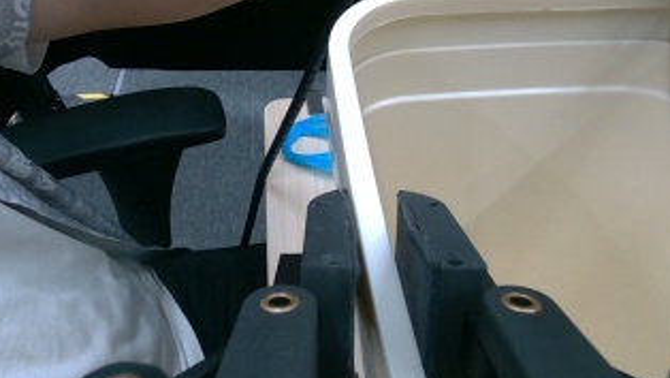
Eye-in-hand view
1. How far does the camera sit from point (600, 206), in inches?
9.2 inches.
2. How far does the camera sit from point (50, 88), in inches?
49.6 inches.
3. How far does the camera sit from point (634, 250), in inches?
8.9 inches.
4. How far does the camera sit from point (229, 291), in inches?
20.3 inches.
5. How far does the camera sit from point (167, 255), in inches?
21.3 inches.
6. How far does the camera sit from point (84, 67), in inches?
61.8 inches.
